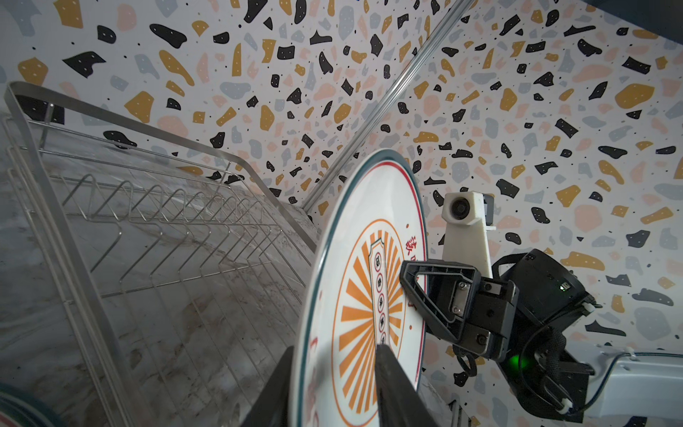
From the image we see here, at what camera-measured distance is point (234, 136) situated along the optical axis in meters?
0.591

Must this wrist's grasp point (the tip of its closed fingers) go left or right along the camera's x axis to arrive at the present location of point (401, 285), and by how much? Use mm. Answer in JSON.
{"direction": "right", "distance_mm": 53}

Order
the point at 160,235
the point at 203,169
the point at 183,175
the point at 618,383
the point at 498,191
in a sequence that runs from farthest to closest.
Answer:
the point at 498,191, the point at 203,169, the point at 183,175, the point at 160,235, the point at 618,383

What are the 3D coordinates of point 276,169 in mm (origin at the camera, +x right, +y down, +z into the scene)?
(-190, -161, 746)

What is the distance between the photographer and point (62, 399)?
18.5cm

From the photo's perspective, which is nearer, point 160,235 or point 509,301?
point 509,301

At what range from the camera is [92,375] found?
0.202 m

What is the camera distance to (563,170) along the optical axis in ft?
2.053

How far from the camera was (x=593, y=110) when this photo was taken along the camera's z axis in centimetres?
61.1

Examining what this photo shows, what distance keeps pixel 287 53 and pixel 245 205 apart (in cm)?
34.5

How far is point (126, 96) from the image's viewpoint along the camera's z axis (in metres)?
0.422

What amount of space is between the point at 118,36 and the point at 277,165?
411 millimetres

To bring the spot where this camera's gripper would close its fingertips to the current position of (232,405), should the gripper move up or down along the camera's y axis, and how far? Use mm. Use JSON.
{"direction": "down", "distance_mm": 135}

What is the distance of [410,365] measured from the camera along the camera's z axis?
0.191 m

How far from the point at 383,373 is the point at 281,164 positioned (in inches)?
28.54

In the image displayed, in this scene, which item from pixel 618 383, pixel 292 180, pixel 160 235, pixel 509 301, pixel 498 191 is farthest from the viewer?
pixel 292 180

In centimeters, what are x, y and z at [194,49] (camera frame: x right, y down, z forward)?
(-26.1, -30.0, 43.7)

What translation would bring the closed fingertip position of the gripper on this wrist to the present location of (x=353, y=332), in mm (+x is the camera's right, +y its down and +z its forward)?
(9, 0, 27)

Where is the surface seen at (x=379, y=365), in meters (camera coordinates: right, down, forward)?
(0.015, 0.047, 0.086)

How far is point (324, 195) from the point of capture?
92.4 cm

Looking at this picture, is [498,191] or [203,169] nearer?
[203,169]

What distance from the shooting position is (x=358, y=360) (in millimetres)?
126

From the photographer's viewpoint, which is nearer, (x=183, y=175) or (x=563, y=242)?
(x=183, y=175)

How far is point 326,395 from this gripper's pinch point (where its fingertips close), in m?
0.016

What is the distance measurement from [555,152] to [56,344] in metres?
0.971

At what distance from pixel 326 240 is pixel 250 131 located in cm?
61.7

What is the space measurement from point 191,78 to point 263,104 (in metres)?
0.156
